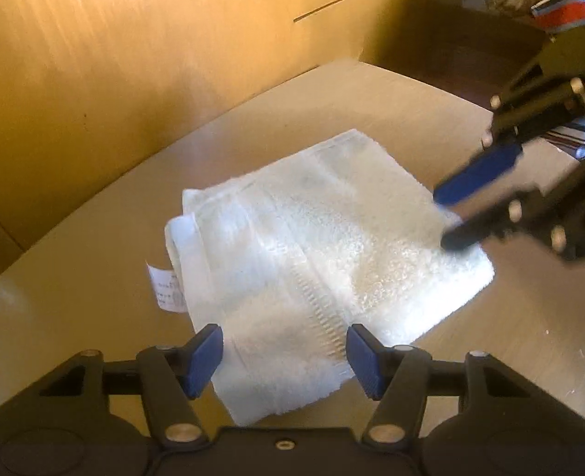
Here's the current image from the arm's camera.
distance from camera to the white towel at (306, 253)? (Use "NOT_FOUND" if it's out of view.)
~8.3 inches
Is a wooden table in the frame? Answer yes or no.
Yes
